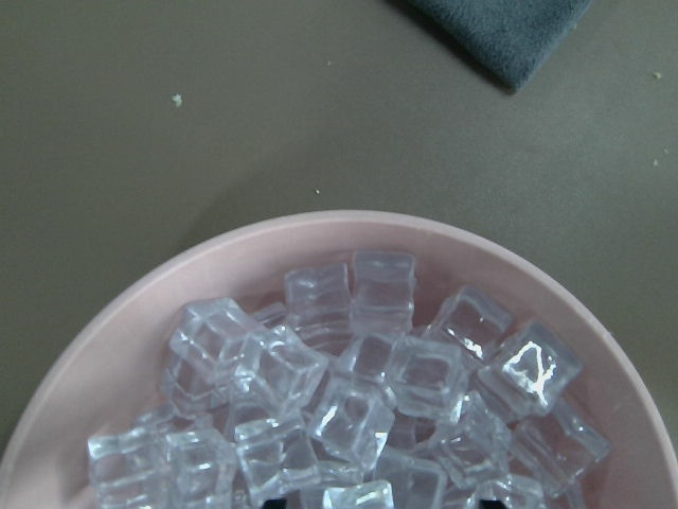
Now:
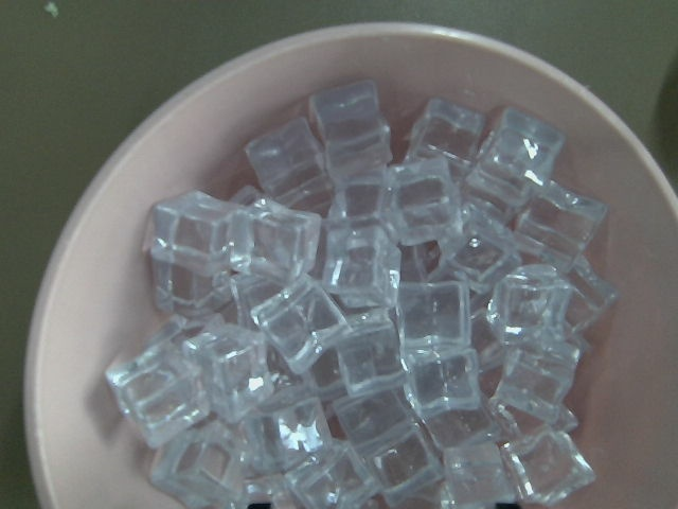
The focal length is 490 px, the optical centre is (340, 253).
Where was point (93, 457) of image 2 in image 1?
out of view
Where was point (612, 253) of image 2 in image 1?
[608, 495]
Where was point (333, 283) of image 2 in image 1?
[317, 432]
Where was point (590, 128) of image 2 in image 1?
[608, 368]
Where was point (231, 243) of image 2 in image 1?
[242, 355]
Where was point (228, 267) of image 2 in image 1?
[231, 377]
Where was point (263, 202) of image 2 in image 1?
[282, 328]
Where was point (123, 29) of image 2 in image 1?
[228, 131]
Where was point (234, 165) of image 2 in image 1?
[270, 287]
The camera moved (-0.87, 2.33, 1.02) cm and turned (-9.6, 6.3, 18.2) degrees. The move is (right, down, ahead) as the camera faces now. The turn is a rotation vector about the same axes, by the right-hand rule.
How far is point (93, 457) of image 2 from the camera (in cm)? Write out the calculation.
Match in image 1: out of view, so can't triangulate
Estimated depth ≈ 14.1 cm
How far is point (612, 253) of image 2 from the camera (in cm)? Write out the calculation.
Match in image 1: (608, 495)
Lens distortion: small
With the camera's turn undone = (608, 495) rotated by (9.6, -6.3, -18.2) degrees = (574, 315)
Shift in y = 315 - 253 = 62 px
Pixels from centre = 315 - 253 = 62 px
Depth = (focal length × move down - pixels from centre × move ahead) / shift = (490 × 2.33 - 62 × 1.02) / 62 = (1141.7 - 63.24) / 62 = 1078.46 / 62 = 17.4 cm
